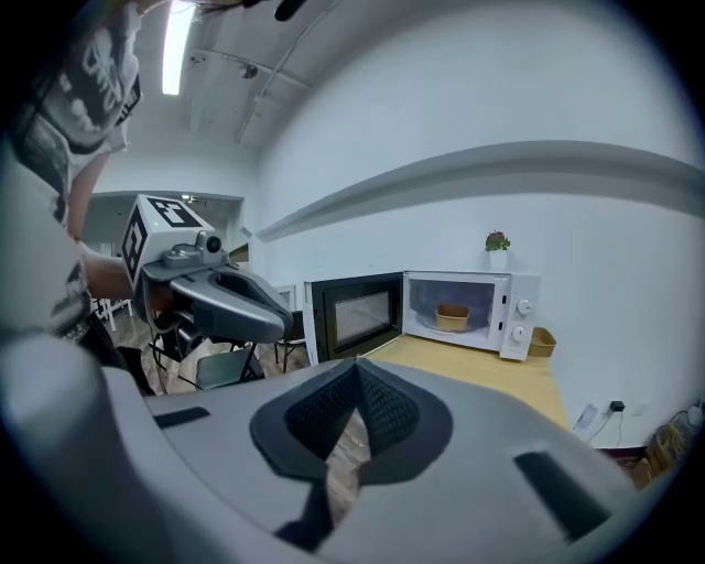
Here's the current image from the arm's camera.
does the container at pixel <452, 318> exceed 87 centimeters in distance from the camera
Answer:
no
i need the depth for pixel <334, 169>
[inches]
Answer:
42.8 inches
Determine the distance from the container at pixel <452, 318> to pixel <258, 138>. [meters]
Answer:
3.729 meters
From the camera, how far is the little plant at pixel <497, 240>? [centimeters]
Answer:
52.6 centimeters
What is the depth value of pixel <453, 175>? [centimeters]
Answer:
69.8 centimeters
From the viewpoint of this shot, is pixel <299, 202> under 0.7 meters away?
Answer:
no
